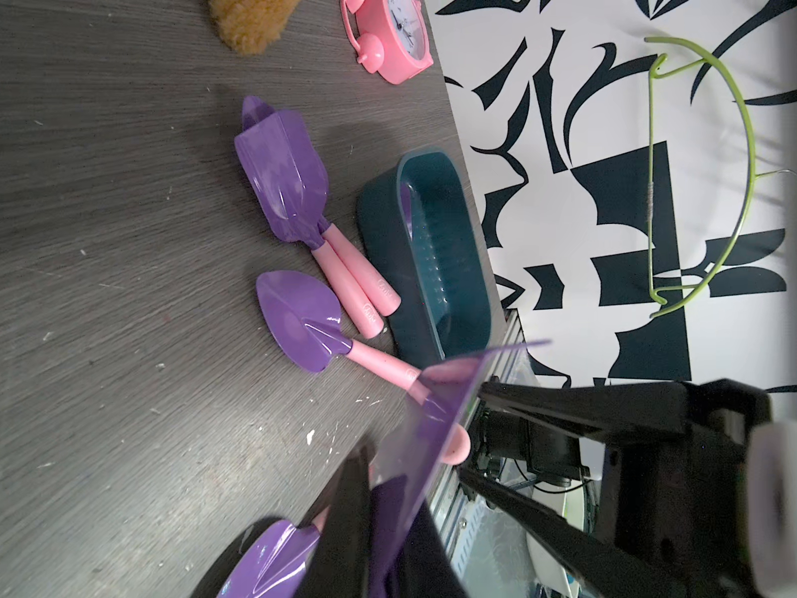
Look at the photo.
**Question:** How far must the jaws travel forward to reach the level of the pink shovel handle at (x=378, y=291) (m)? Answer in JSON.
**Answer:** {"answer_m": 0.231}

